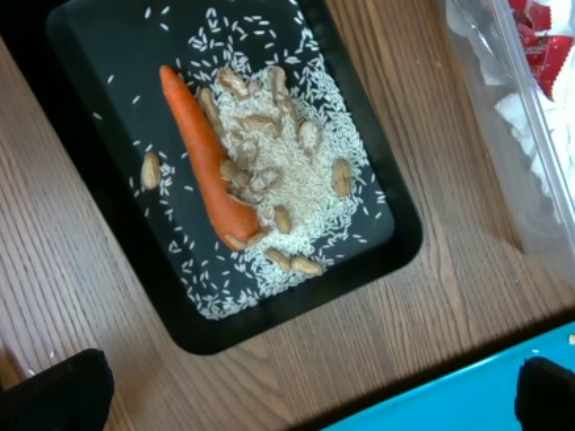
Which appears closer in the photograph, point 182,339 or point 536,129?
point 536,129

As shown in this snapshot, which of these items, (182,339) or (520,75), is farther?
(182,339)

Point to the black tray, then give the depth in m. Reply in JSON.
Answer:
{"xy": [91, 65], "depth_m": 0.313}

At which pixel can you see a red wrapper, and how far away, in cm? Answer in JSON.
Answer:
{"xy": [538, 42], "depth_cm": 25.5}

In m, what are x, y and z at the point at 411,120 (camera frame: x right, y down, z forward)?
(0.092, -0.071, 0.312)

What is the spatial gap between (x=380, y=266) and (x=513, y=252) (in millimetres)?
107

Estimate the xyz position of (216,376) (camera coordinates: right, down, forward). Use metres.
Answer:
(-0.056, 0.129, 0.345)

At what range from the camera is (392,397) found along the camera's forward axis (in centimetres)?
33.6

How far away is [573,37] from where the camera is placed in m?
0.253

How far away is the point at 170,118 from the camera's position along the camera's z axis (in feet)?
1.035

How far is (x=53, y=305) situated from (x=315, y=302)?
202mm

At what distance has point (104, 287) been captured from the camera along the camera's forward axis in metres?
0.336

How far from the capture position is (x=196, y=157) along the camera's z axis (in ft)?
1.007

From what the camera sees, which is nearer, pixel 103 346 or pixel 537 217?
pixel 537 217

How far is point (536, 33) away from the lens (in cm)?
25.6

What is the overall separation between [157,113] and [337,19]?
146mm

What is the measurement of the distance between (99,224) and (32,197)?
2.04 inches

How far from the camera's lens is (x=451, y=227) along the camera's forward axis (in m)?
0.322

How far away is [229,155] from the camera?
0.312m
